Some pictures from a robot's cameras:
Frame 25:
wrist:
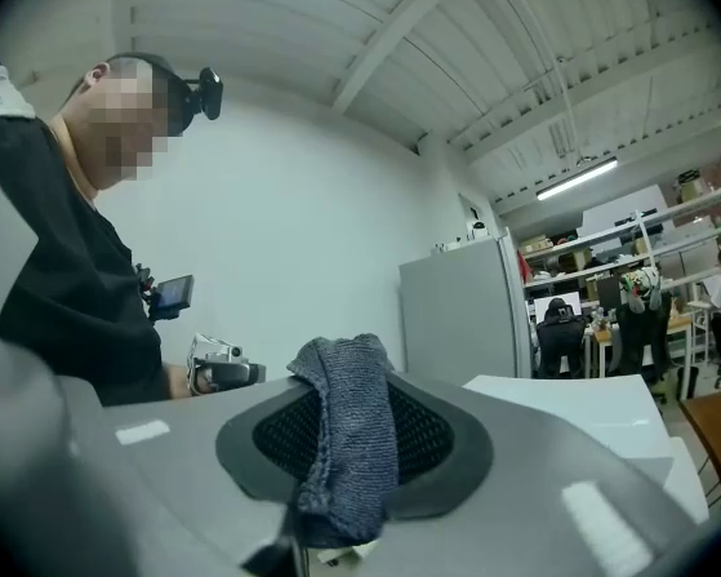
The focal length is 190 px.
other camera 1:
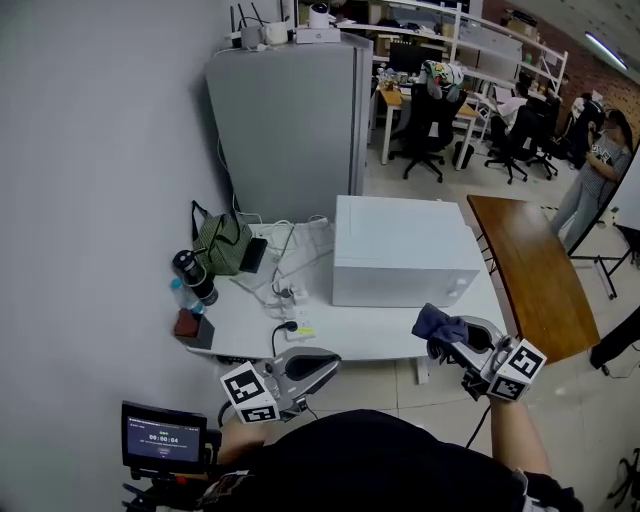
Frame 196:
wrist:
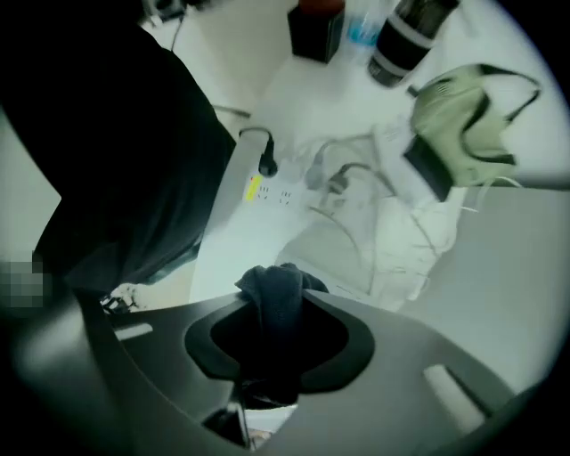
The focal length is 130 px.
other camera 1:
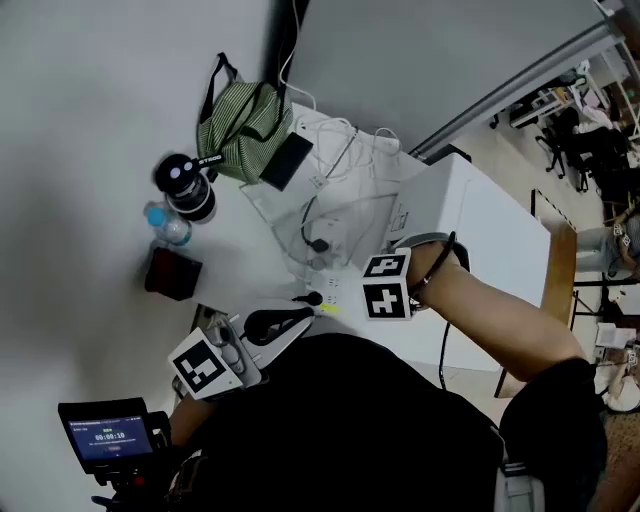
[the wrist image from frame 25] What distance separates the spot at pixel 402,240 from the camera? Somewhere near 1.156 m.
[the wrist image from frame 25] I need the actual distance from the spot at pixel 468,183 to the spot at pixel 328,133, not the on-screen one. They're about 1.297 m apart.
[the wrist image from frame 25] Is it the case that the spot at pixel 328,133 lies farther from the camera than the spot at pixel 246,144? yes
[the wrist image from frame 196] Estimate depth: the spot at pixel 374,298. It's roughly 0.295 m from the lens.
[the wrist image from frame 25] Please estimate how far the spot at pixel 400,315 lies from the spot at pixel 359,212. roughly 0.602 m
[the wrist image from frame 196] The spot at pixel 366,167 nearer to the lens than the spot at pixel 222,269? yes
